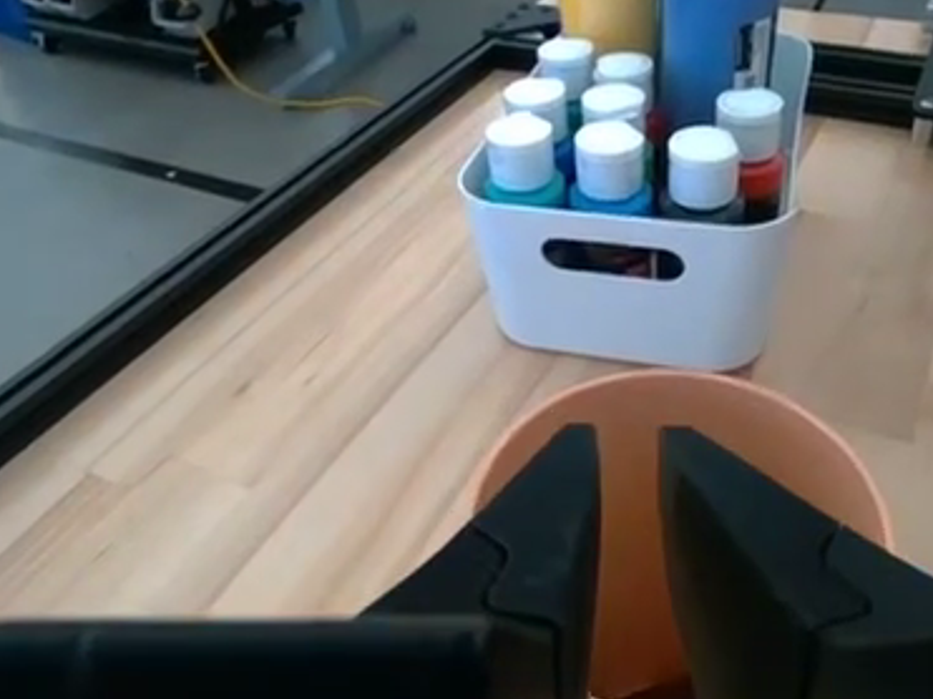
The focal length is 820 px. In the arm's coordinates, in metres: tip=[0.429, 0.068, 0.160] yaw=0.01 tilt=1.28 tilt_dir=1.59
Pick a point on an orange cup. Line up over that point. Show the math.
Orange cup: at (655, 672)
Spot straight below the gripper: below the picture
Error right in the picture ~ 0.011 m
Error up in the picture ~ 0.047 m
Picture right, in the arm's axes = (cos(yaw), sin(yaw)) = (cos(0.01), sin(0.01)) = (1.000, 0.010)
Picture up, in the arm's axes = (-sin(yaw), cos(yaw)) = (-0.010, 1.000)
Move = error right * picture right + error up * picture up = 0.011 * (1.000, 0.010) + 0.047 * (-0.010, 1.000) = (0.011, 0.047) m
New position = tip + move = (0.429, 0.068) + (0.011, 0.047) = (0.440, 0.115) m
Length of the move = sqrt(0.011**2 + 0.047**2) = 0.048 m
Already lined up (within 0.02 m)? 0.048 >= 0.02, so no
